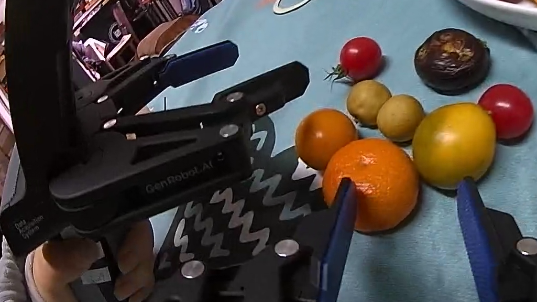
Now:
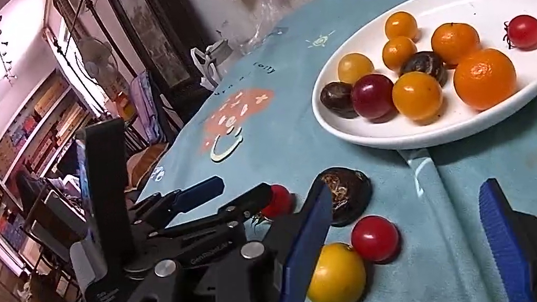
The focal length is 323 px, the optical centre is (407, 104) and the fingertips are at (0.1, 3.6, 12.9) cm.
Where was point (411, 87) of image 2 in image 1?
out of view
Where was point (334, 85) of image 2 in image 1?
out of view
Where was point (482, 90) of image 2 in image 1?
out of view
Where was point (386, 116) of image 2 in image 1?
out of view
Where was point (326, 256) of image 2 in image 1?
[455, 117]
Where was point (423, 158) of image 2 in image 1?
out of view
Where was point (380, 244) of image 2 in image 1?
[516, 116]
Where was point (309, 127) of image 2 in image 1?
out of view
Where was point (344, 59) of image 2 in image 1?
out of view
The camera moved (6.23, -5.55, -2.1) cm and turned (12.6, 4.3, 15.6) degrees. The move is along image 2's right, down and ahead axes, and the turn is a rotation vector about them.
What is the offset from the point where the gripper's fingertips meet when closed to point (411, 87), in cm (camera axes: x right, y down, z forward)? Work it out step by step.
In image 1: out of view, so can't triangulate
Estimated depth ≈ 24.2 cm
Right of the camera = (x - centre x) × depth / focal length = (411 - 407) × 24.2 / 323 = 0.3 cm
Down from the camera = (y - centre y) × depth / focal length = (87 - 104) × 24.2 / 323 = -1.3 cm
Offset = (right, down, depth) - fingertips = (0.3, -1.3, 24.2) - (0.1, 3.6, 12.9) = (0.2, -4.9, 11.3) cm
Between the fingers? no
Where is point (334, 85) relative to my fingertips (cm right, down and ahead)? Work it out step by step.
In image 1: out of view, so can't triangulate
Estimated depth ≈ 29.1 cm
Right of the camera = (x - centre x) × depth / focal length = (334 - 407) × 29.1 / 323 = -6.6 cm
Down from the camera = (y - centre y) × depth / focal length = (85 - 104) × 29.1 / 323 = -1.7 cm
Offset = (right, down, depth) - fingertips = (-6.6, -1.7, 29.1) - (0.1, 3.6, 12.9) = (-6.7, -5.3, 16.2) cm
Between the fingers? no
